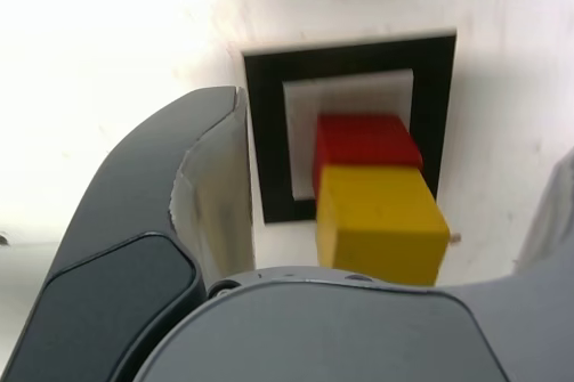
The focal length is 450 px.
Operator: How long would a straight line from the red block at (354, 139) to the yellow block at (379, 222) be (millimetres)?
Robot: Approximately 52 millimeters
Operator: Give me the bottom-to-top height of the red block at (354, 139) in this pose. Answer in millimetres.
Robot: Approximately 38 millimeters
